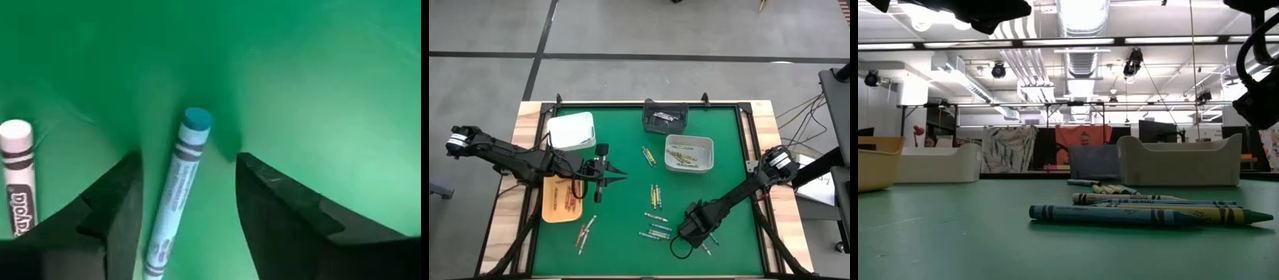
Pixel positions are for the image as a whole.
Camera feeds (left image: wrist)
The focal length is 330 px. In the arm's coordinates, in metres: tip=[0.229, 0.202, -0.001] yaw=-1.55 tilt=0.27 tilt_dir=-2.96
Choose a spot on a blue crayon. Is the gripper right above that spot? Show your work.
Blue crayon: pixel (177, 183)
Going straight down, the gripper lands at: (197, 171)
Error right in the picture ≈ -0.006 m
Error up in the picture ≈ 0.000 m
Picture right, in the arm's axes = (cos(yaw), sin(yaw)) = (cos(-1.55), sin(-1.55)) = (0.021, -1.000)
Picture up, in the arm's axes = (-sin(yaw), cos(yaw)) = (1.000, 0.021)
Move = error right × picture right + error up × picture up = -0.006 × (0.021, -1.000) + 0.000 × (1.000, 0.021) = (0.000, 0.006) m
New position = tip + move = (0.229, 0.202) + (0.000, 0.006) = (0.229, 0.208) m
Distance to move = √(0.000² + 0.006²) = 0.006 m
Lined up (within 0.02 m)? 0.006 < 0.02, so yes
